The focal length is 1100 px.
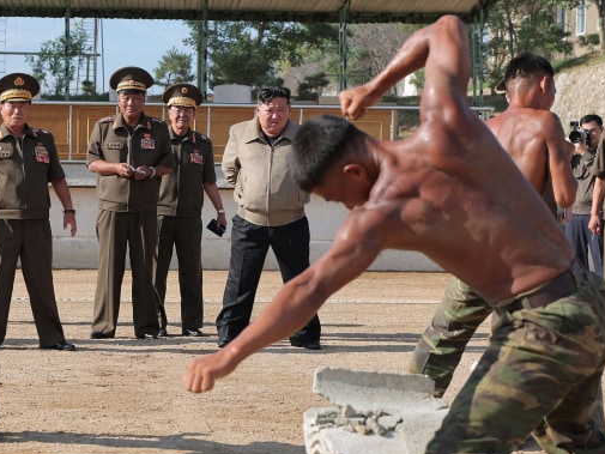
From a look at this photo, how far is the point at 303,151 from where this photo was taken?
3.66 metres

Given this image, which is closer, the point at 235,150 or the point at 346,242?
the point at 346,242

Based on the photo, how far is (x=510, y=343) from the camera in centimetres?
368

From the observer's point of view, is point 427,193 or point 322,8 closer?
point 427,193

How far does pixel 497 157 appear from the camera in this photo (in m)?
3.73

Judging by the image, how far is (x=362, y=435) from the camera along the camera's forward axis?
159 inches

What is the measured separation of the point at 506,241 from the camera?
364 centimetres

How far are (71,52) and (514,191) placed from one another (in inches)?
757

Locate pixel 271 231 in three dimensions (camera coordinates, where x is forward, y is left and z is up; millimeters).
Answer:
(9300, 263, -40)

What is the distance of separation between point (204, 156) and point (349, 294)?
4.14 meters

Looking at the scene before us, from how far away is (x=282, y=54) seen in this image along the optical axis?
3482 centimetres

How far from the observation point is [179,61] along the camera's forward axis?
3739 cm

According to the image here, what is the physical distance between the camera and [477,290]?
382cm

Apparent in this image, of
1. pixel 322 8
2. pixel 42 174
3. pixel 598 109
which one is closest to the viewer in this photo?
pixel 42 174

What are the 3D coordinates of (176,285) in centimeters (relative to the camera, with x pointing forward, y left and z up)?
(1473, 168, -79)

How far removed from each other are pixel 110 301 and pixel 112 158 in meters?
1.28

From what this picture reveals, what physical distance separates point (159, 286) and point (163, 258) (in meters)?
0.34

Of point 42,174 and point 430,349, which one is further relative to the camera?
point 42,174

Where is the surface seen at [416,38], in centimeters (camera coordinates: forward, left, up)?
(422, -43, 72)

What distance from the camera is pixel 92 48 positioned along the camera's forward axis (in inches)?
946

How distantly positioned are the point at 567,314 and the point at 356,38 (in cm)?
5229

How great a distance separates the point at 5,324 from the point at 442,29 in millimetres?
5967

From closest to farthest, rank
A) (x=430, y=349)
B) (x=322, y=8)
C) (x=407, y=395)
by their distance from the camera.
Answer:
(x=407, y=395) → (x=430, y=349) → (x=322, y=8)
